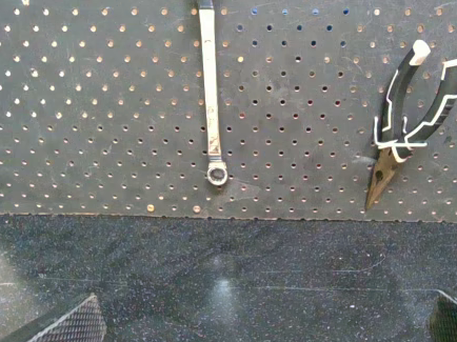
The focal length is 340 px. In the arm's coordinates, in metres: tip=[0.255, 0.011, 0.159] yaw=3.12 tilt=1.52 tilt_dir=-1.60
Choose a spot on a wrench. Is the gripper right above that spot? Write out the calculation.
Wrench: at (210, 94)
Going straight down, the gripper lands: below the image
Offset right in the image ~ -0.059 m
Offset up in the image ~ 0.247 m
Image right, in the arm's axes = (cos(yaw), sin(yaw)) = (cos(3.12), sin(3.12)) = (-1.000, 0.022)
Image up, in the arm's axes = (-sin(yaw), cos(yaw)) = (-0.022, -1.000)
Move = offset right * image right + offset up * image up = -0.059 * (-1.000, 0.022) + 0.247 * (-0.022, -1.000) = (0.054, -0.248) m
Target = tip + move = (0.255, 0.011) + (0.054, -0.248) = (0.309, -0.237) m
Length of the move = sqrt(0.054**2 + (-0.248)**2) = 0.254 m
Lined up (within 0.02 m)? 0.254 >= 0.02, so no
